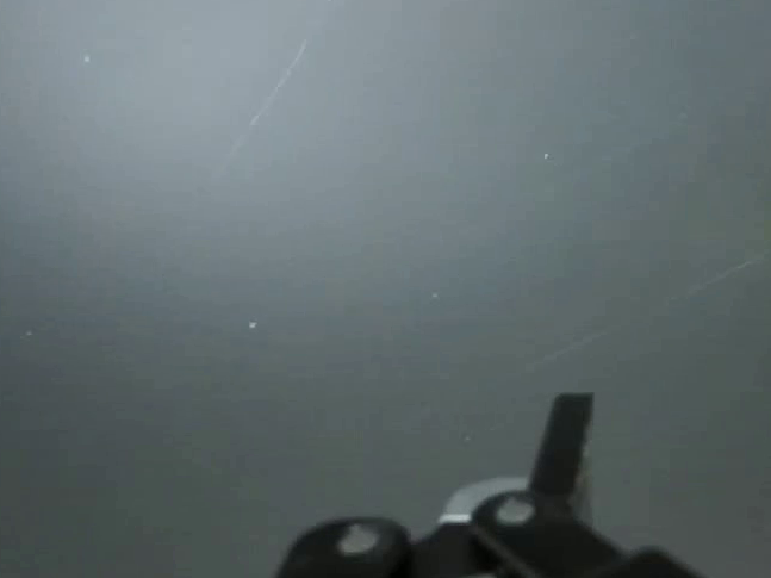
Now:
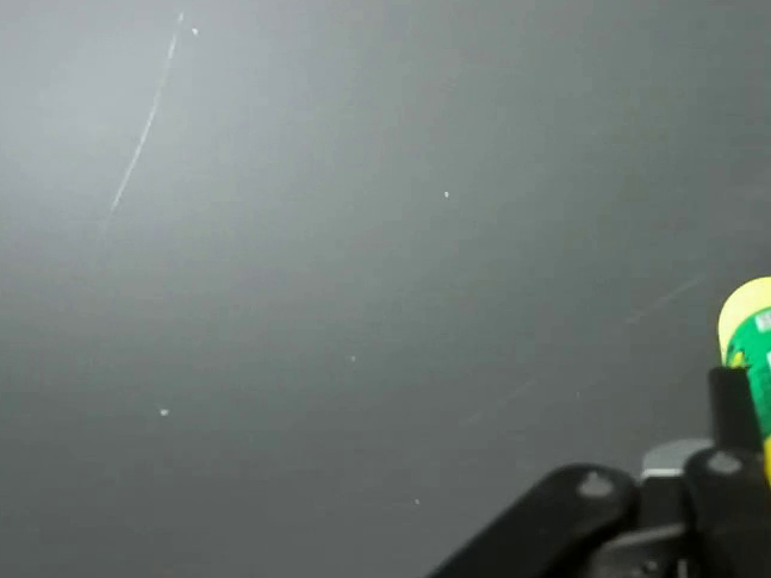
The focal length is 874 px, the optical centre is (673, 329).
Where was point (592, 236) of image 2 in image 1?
[666, 212]
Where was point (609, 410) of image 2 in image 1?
[656, 373]
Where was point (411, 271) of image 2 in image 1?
[501, 223]
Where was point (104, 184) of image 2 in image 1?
[245, 112]
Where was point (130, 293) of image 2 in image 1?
[247, 213]
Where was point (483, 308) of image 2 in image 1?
[559, 265]
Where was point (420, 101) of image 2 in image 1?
[536, 75]
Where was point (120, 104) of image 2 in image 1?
[275, 44]
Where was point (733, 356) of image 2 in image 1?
moved
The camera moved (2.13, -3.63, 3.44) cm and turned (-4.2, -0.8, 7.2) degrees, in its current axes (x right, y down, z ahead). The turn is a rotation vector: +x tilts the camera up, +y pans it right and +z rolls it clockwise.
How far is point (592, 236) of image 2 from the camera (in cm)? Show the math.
Same point in image 1: (666, 212)
Lens distortion: small
Corrected for the turn = (666, 212) rotated by (4.2, 0.8, -7.2) degrees = (659, 147)
Shift in y = 147 - 236 = -89 px
Pixels from centre = 147 - 329 = -182 px
Depth = (focal length * move down - pixels from centre * move ahead) / shift = (874 * (-3.63) - (-182) * 3.44) / (-89) = (-3172.62 - (-626.08)) / (-89) = -2546.54 / (-89) = 28.6 cm
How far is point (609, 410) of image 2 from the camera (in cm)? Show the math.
Same point in image 1: (656, 373)
Lens distortion: small
Corrected for the turn = (656, 373) rotated by (4.2, 0.8, -7.2) degrees = (670, 310)
Shift in y = 310 - 410 = -100 px
Pixels from centre = 310 - 329 = -19 px
Depth = (focal length * move down - pixels from centre * move ahead) / shift = (874 * (-3.63) - (-19) * 3.44) / (-100) = (-3172.62 - (-65.36)) / (-100) = -3107.26 / (-100) = 31.1 cm
